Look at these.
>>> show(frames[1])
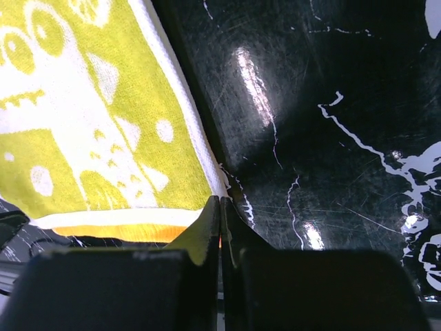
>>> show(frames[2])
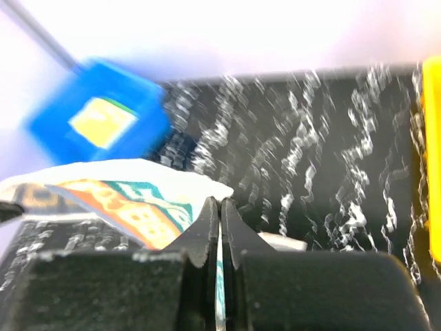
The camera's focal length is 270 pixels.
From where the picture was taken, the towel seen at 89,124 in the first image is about 6.9 inches away.
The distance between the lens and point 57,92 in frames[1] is 6.8 inches.
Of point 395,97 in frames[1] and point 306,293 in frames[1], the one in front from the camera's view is point 306,293 in frames[1].
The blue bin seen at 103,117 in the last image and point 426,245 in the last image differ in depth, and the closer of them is point 426,245 in the last image.
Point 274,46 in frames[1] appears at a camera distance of 4.3 inches.
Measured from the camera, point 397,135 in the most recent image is 20.7 inches away.
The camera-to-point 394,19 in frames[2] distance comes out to 20.0 inches.
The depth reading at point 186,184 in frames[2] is 5.7 inches.
